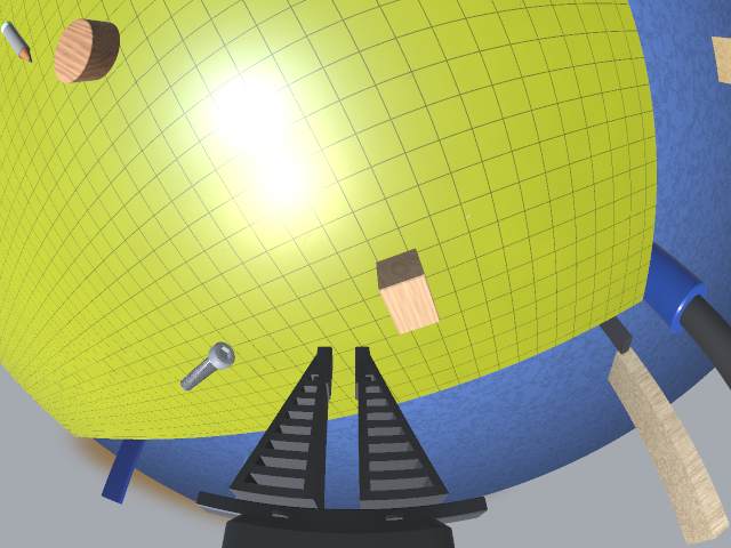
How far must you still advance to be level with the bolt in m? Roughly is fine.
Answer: 0.07 m.
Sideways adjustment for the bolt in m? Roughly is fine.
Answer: 0.12 m to the left.
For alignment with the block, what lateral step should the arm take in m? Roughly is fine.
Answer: 0.04 m to the right.
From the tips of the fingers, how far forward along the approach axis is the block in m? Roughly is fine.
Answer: 0.05 m.
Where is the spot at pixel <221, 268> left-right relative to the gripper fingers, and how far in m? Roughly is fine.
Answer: 0.10 m to the left.
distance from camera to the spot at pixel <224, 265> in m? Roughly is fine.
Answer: 0.22 m.
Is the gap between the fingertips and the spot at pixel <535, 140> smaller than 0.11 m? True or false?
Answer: False.
